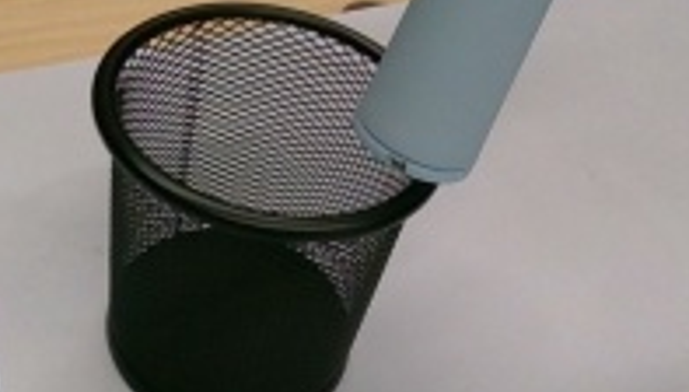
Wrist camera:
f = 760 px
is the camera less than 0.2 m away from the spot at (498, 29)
Yes.
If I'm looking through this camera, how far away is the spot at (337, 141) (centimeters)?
24.1 cm.
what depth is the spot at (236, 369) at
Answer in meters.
0.212 m.
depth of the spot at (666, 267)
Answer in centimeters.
33.7 cm.
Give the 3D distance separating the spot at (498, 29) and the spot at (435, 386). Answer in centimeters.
14.9 cm.
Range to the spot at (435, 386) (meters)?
0.263 m.
